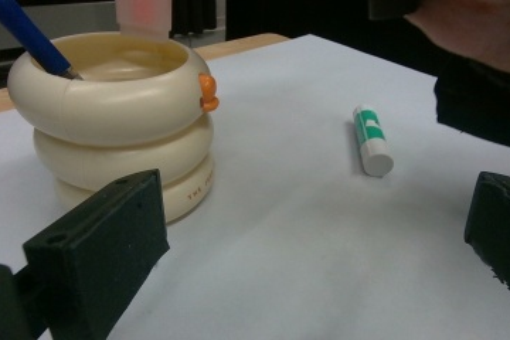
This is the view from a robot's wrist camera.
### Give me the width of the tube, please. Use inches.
1.0

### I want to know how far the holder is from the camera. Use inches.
5.7

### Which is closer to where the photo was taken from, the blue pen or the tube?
blue pen

